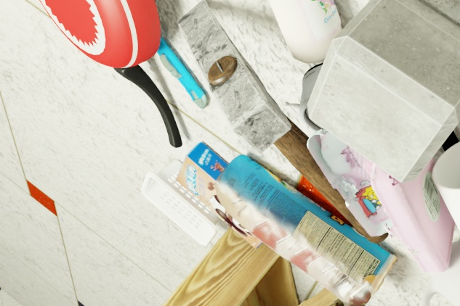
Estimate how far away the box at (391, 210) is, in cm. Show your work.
Endpoints: (309, 137), (453, 231)
Real size ≈ 15.5 cm
Size in the image = √((453 - 309)² + (231 - 137)²) = 172 px
Focal length ≈ 670 px
Depth = focal length · real size / size in the image = 670 · 15.5 / 172 = 60.4 cm
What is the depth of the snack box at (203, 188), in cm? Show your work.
Endpoints: (178, 172), (261, 243)
Real size ≈ 14.8 cm
Size in the image = √((261 - 178)² + (243 - 172)²) = 109 px
Depth = focal length · real size / size in the image = 670 · 14.8 / 109 = 91.0 cm
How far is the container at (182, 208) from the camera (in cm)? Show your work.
Endpoints: (157, 172), (205, 246)
Real size ≈ 12.9 cm
Size in the image = √((205 - 157)² + (246 - 172)²) = 88 px
Depth = focal length · real size / size in the image = 670 · 12.9 / 88 = 98.2 cm
